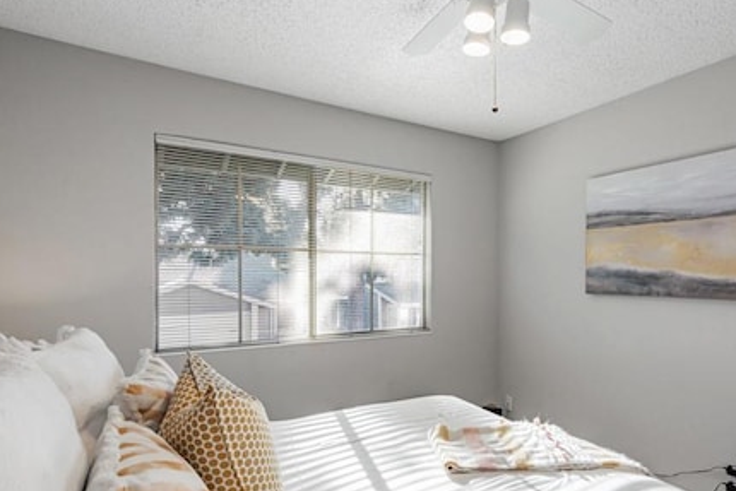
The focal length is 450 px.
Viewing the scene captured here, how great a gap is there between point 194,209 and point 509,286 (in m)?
2.52

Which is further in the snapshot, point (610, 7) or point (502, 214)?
point (502, 214)

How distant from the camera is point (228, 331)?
2.99 metres

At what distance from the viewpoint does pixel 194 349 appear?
2853mm

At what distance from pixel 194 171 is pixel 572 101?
8.35ft

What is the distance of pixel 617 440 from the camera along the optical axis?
2.83 m

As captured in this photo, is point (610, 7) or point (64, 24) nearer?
point (610, 7)

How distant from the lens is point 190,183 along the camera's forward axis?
2.95 meters

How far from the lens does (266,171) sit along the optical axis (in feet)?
10.4

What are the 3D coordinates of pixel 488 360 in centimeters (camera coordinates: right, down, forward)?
(108, 102, 384)

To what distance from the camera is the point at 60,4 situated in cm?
224

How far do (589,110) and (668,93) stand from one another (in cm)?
56

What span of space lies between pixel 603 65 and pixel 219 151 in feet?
7.75

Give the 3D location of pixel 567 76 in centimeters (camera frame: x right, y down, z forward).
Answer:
(121, -101, 267)

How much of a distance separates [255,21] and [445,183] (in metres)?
1.98

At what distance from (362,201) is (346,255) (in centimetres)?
44

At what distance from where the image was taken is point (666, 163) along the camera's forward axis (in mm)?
2641

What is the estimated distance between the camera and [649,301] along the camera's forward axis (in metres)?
2.72

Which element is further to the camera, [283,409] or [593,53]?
[283,409]

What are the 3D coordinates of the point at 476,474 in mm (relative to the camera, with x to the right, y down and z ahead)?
(403, 842, 1574)

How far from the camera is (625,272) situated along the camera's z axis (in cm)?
282

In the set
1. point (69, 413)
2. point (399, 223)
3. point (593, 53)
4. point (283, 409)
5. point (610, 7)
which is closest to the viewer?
point (69, 413)

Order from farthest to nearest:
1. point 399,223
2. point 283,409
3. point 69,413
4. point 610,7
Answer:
point 399,223, point 283,409, point 610,7, point 69,413
